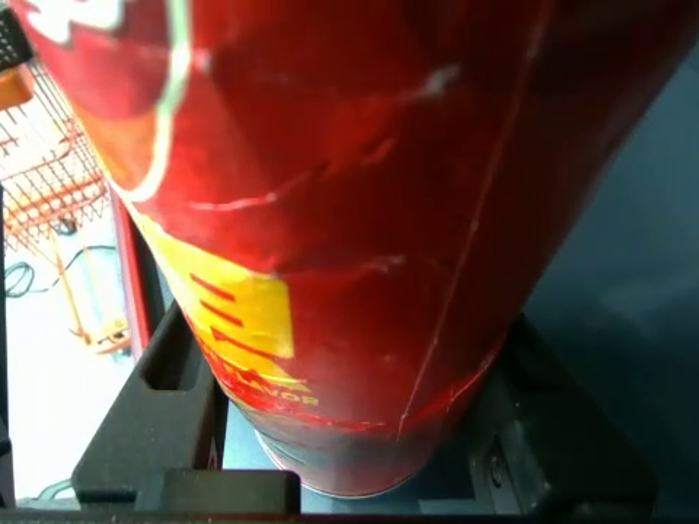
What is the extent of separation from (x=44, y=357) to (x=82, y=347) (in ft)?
0.354

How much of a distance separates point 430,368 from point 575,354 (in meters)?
0.147

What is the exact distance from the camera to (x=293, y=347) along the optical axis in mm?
63

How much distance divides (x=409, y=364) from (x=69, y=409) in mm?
1191

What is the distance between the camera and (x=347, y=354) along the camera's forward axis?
0.212 ft

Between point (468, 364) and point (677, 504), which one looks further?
point (677, 504)

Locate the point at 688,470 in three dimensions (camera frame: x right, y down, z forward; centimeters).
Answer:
(11.1, 6.9, 16.9)

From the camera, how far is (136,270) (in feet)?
0.715

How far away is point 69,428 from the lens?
1000 millimetres

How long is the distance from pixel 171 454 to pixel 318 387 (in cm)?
2.6

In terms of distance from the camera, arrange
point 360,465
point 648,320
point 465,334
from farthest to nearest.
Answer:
point 648,320, point 360,465, point 465,334

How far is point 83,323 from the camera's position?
1141mm

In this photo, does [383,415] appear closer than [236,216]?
No

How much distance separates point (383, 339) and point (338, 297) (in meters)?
0.011

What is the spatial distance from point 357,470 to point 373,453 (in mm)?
12

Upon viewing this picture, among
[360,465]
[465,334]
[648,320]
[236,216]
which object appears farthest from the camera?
[648,320]

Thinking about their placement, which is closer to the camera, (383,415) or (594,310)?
(383,415)

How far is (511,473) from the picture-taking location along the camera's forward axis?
84mm

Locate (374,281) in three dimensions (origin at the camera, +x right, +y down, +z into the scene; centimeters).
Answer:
(0.3, 0.2, 5.3)

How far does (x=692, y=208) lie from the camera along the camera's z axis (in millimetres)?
226

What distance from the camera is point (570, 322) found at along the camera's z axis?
0.665 ft

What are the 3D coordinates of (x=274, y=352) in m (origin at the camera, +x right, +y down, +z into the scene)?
(-0.010, 0.012, 0.065)

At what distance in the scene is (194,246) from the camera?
5.1cm
